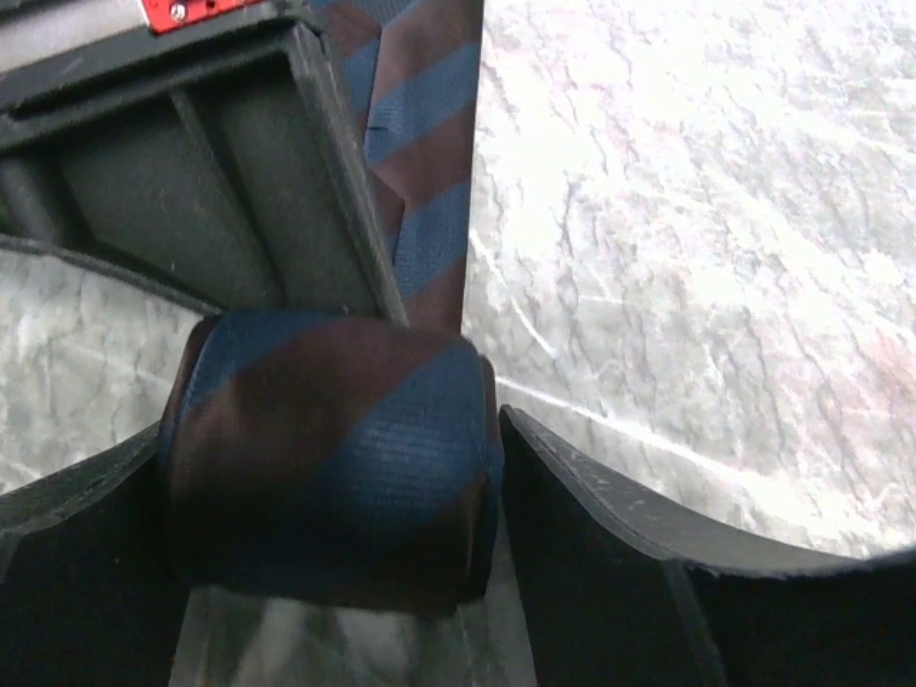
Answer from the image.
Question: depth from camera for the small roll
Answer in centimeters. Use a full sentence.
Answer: The small roll is at a depth of 10.7 cm.

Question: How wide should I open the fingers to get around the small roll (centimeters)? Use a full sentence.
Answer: The small roll has a width of 6.1 cm.

